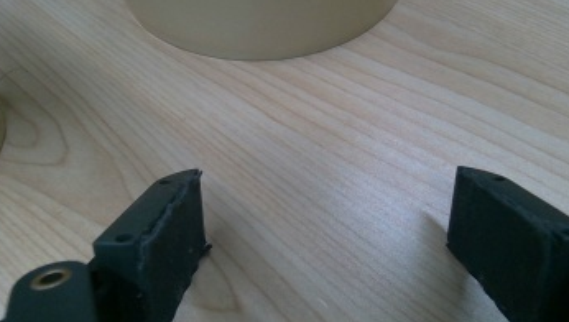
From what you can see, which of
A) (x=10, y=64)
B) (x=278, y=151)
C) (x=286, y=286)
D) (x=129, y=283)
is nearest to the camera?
(x=129, y=283)

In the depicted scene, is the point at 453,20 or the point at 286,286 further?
the point at 453,20

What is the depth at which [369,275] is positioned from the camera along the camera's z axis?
0.321ft

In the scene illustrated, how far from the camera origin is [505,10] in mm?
151

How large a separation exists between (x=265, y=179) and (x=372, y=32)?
0.262ft

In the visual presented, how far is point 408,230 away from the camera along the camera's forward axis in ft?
0.341

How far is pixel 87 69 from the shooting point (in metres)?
0.141

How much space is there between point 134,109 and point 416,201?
0.335ft

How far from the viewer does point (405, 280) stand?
97 millimetres

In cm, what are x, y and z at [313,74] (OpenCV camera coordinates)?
(1.1, -3.3, 13.6)

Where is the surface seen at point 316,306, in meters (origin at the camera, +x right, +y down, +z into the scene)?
(0.009, 0.039, 0.094)

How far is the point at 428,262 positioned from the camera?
0.326ft

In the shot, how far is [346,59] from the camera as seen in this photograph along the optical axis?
0.139 m

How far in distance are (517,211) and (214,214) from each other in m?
0.078

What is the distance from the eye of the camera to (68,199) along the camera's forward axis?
0.113 metres

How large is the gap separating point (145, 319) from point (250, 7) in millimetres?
99

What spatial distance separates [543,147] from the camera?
117 millimetres

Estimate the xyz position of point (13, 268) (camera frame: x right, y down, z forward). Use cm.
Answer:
(-7.6, 3.0, 10.3)

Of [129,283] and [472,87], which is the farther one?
[472,87]

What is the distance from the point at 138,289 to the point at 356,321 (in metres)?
0.057

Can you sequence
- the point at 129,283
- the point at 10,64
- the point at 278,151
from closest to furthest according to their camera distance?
the point at 129,283 < the point at 278,151 < the point at 10,64

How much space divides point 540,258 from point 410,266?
4.3cm

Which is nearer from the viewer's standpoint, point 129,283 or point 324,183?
point 129,283
